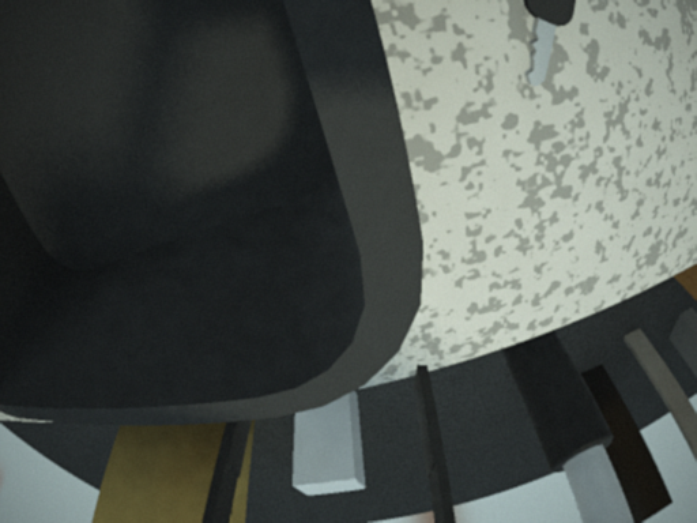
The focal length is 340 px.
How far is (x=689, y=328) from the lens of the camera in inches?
54.82

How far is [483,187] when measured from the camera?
0.12m

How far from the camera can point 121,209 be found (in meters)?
0.11

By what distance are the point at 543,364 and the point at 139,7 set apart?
0.49 metres

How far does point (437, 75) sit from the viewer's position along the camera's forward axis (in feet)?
0.32

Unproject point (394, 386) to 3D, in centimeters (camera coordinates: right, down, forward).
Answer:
(21.3, 58.1, 151.4)

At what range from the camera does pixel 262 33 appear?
84 mm

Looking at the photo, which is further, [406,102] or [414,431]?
[414,431]

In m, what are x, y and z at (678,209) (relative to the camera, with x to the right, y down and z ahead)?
(0.190, -0.030, 0.130)

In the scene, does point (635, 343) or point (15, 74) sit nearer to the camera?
point (15, 74)

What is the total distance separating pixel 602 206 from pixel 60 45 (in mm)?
233

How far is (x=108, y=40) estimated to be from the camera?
0.252 feet

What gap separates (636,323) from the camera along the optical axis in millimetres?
1458

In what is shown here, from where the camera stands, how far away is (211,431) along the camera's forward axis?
1.28 m

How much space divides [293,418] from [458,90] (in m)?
1.81

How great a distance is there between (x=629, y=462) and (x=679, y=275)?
986 millimetres

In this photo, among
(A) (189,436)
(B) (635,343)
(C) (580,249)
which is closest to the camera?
(C) (580,249)
